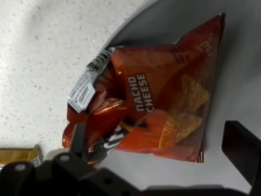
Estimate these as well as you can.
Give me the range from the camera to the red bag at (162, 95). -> 162 mm.
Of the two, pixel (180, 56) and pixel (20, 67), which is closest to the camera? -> Going with pixel (180, 56).
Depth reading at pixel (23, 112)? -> I'd say 239 mm.
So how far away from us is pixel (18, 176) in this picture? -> I'd estimate 95 mm.
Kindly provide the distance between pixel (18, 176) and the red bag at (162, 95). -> I'd say 97 mm.
